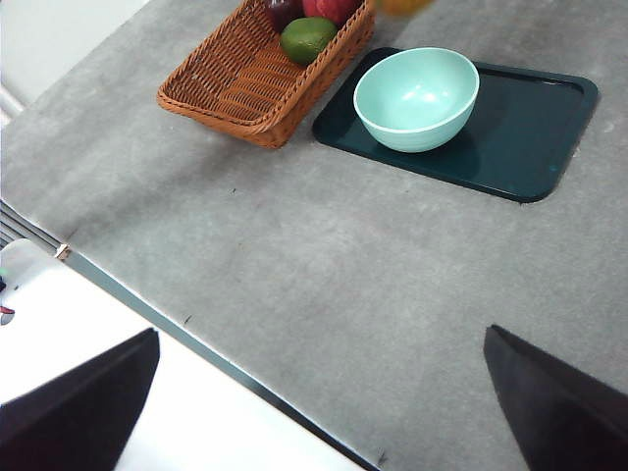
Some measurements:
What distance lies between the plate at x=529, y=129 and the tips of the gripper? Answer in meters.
0.397 m.
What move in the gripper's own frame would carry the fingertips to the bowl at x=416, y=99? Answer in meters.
0.103 m right / 0.034 m up / 0.399 m forward.
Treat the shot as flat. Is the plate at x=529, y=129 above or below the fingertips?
Above.
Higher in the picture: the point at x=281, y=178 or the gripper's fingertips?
The point at x=281, y=178.
